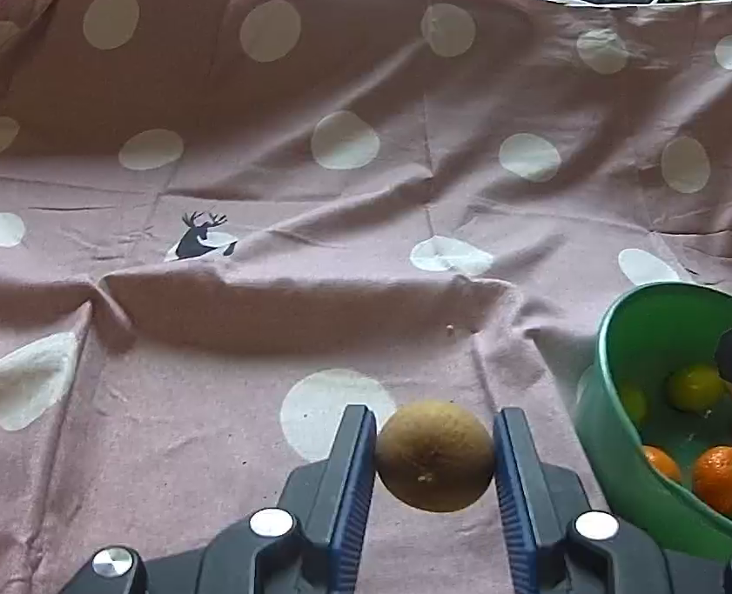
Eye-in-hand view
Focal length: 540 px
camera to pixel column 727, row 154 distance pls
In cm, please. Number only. 52.4
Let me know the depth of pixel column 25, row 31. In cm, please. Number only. 46.5
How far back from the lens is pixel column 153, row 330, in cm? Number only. 32.5
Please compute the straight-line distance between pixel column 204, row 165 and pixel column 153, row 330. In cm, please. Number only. 21.2
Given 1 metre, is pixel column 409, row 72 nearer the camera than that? Yes.
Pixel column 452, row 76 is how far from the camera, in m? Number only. 0.555
